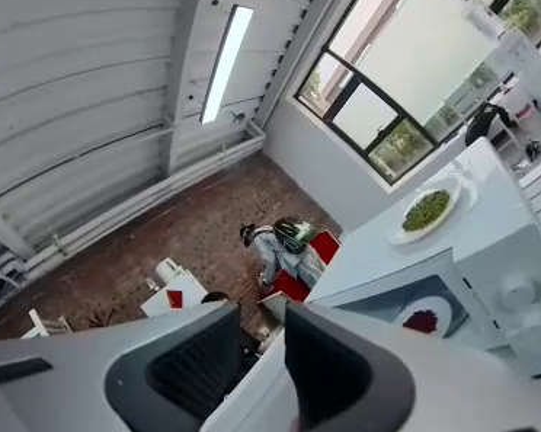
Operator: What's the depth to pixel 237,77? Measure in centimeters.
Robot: approximately 253 cm
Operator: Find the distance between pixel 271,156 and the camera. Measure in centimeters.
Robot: approximately 405 cm
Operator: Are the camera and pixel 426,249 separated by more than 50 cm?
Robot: nope
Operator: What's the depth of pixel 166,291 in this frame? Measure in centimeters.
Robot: approximately 179 cm
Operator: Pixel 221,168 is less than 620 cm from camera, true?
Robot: yep
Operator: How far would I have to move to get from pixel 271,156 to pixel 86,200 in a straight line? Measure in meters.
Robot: approximately 3.07 m
